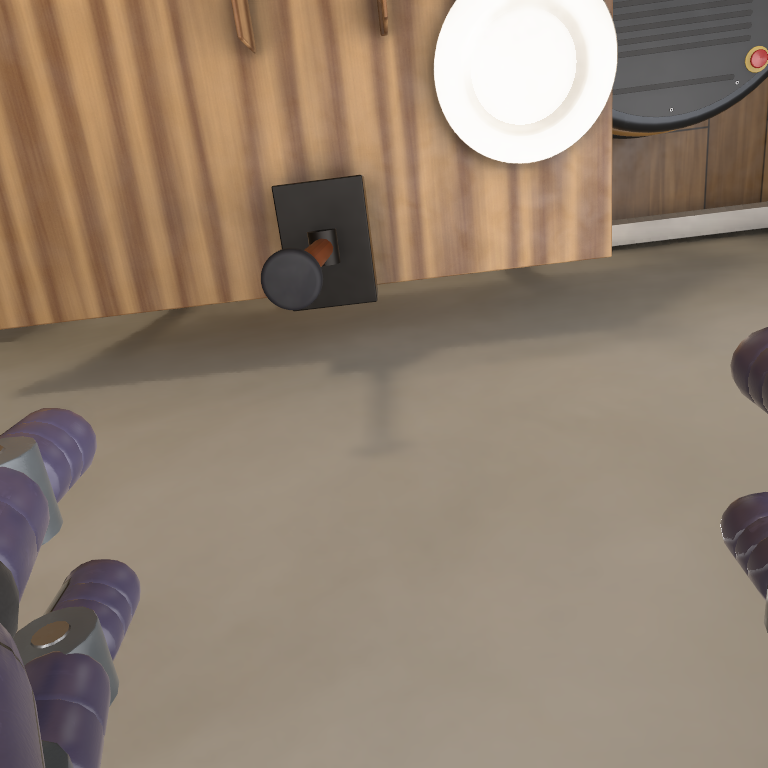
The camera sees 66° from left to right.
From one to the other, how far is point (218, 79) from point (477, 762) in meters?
0.690

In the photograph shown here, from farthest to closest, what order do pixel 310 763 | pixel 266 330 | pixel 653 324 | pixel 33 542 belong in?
pixel 266 330 > pixel 653 324 > pixel 310 763 > pixel 33 542

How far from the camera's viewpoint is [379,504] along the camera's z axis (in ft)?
1.395

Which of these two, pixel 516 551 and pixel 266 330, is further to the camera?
pixel 266 330

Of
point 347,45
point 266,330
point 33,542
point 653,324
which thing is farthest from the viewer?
point 266,330

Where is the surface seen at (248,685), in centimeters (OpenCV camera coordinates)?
(-6.4, 14.3, 28.1)

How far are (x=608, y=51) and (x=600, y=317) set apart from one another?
1.129 ft

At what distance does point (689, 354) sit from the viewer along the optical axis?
652 millimetres

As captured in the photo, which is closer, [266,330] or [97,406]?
[97,406]

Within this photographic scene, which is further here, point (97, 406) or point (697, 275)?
point (697, 275)

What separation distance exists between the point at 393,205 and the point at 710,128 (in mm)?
1171

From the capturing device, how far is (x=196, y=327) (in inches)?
44.97

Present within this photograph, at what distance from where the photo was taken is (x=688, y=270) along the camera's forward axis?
3.589 ft

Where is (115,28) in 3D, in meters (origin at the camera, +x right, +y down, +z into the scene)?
(-0.294, -0.390, 0.647)

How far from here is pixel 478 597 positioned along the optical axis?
1.048ft

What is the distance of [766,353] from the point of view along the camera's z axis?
12.8 centimetres

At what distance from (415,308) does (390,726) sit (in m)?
0.863

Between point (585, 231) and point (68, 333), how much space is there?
1061 millimetres

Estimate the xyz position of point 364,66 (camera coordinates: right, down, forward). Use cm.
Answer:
(-2.2, -35.4, 65.8)

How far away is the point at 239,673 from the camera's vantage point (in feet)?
0.946

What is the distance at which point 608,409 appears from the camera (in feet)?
1.760

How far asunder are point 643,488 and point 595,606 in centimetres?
12.9

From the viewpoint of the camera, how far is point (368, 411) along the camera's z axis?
23.78 inches
